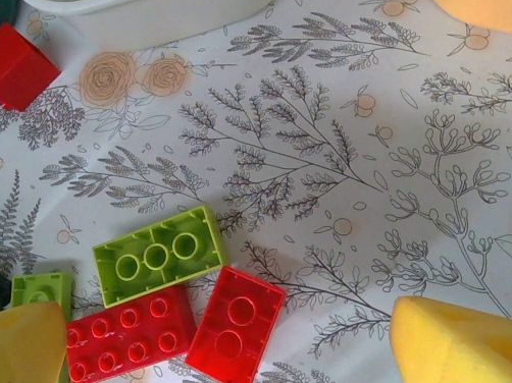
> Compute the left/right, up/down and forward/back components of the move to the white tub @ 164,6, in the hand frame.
Left by 30mm, up by 61mm and forward by 153mm.
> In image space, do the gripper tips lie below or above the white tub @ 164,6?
Below.
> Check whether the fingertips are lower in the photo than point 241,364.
No.
